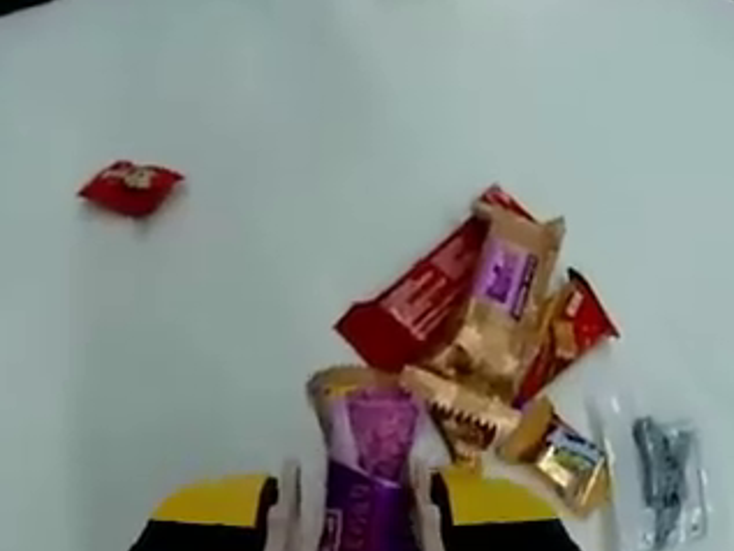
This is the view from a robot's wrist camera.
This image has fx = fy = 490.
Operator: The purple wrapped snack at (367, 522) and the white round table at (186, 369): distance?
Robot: around 81 mm
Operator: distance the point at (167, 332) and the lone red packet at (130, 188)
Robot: around 63 mm
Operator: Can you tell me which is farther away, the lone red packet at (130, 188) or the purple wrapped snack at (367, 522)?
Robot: the lone red packet
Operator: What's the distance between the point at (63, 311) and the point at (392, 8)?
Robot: around 275 mm
